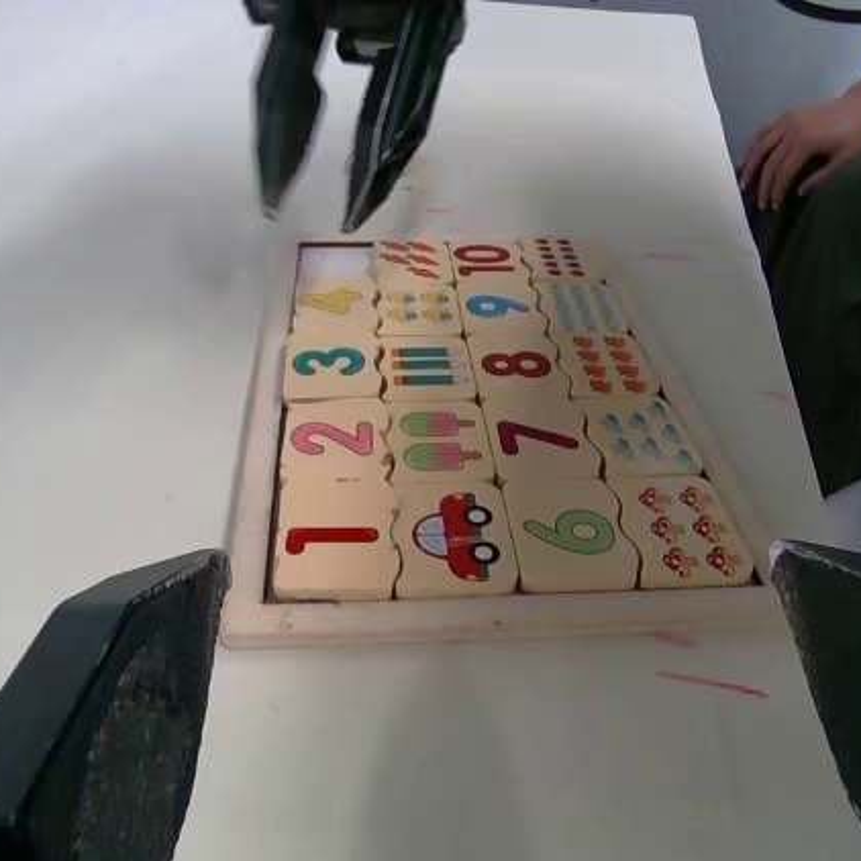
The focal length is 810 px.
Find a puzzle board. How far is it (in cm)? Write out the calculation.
Position in the image: (482, 458)
Edge pixels: (245, 445), (708, 430)
Size in pixels = sqrt((708 - 245)^2 + (445 - 430)^2) = 463 px
True size: about 13.0 cm
Distance = focal length * true size / size in pixels = 810 * 13.0 / 463 = 22.7 cm
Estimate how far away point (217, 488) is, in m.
0.206
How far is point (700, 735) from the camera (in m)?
0.157
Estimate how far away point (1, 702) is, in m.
0.062
